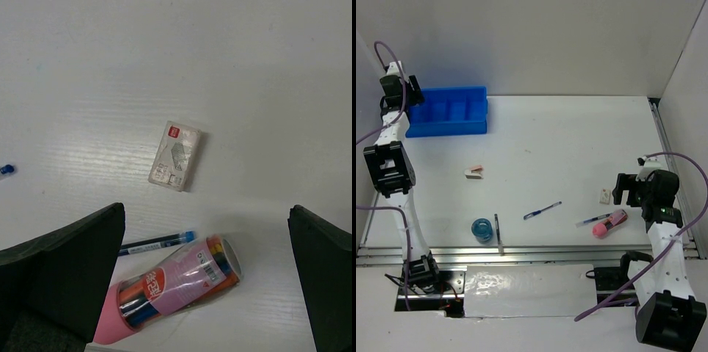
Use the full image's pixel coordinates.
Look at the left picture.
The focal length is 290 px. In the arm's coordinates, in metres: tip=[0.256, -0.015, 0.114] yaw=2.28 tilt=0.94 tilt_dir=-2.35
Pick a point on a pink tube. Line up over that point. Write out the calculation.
Pink tube: pixel (171, 286)
Going straight down, the gripper lands at: (224, 203)
Error right in the image ≈ -0.034 m
Error up in the image ≈ -0.060 m
Image right, in the arm's axes = (cos(yaw), sin(yaw)) = (cos(2.28), sin(2.28)) = (-0.651, 0.759)
Image up, in the arm's axes = (-sin(yaw), cos(yaw)) = (-0.759, -0.651)
Move = error right × image right + error up × image up = -0.034 × (-0.651, 0.759) + (-0.060) × (-0.759, -0.651) = (0.068, 0.013) m
Target = tip + move = (0.256, -0.015) + (0.068, 0.013) = (0.324, -0.002) m
Length of the move = √(0.068² + 0.013²) = 0.069 m
Lined up already (within 0.02 m)? 0.069 ≥ 0.02, so no
